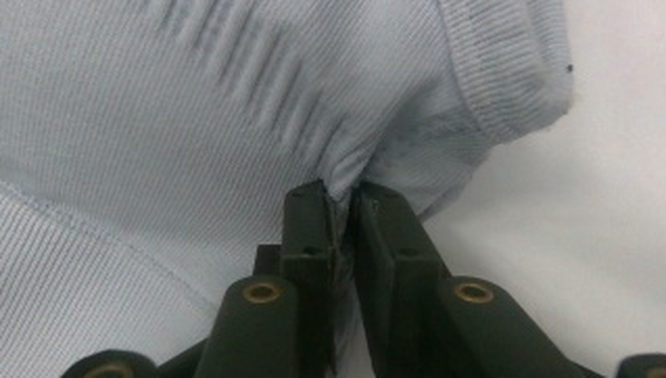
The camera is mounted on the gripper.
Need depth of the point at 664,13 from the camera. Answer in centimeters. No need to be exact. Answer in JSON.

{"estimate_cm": 15}

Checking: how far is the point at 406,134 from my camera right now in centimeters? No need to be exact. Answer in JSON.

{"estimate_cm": 10}

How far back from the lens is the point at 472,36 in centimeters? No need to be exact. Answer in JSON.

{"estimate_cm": 9}

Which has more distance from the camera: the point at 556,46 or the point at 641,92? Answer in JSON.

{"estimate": "point at 641,92"}

